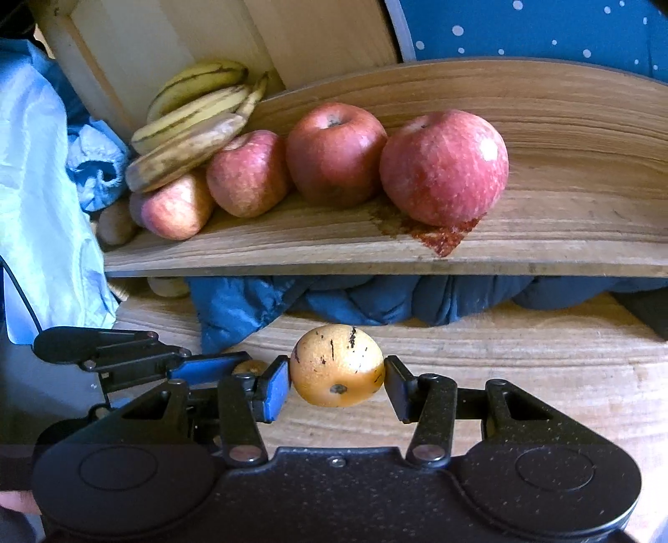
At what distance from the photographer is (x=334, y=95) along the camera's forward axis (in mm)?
189

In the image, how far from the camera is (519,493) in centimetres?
3.9

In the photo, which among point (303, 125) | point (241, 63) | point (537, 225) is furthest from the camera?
point (241, 63)

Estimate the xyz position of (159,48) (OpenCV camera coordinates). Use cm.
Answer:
(-16.1, -21.4, 18.4)

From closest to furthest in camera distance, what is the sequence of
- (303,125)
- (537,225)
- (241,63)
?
(537,225) < (303,125) < (241,63)

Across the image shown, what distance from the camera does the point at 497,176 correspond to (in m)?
0.127

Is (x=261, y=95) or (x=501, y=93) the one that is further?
(x=261, y=95)

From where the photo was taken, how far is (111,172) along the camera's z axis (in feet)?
0.810

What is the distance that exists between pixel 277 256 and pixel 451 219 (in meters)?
0.107

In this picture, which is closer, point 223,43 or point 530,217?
point 530,217

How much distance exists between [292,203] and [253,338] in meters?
0.112

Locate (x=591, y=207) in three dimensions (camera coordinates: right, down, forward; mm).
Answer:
(148, -45, 133)

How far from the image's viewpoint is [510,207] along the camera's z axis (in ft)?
0.506

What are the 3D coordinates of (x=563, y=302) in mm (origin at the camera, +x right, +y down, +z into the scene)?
(147, 11, 164)

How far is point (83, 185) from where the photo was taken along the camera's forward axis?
252mm

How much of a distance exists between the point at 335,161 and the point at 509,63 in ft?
0.435

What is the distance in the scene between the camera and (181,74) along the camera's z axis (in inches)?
7.48

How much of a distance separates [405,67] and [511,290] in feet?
0.514

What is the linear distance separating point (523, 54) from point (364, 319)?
218 millimetres

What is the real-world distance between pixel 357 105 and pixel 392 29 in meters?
0.063

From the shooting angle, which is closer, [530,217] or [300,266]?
[530,217]

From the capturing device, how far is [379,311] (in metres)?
0.208

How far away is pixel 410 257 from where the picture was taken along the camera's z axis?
159 millimetres
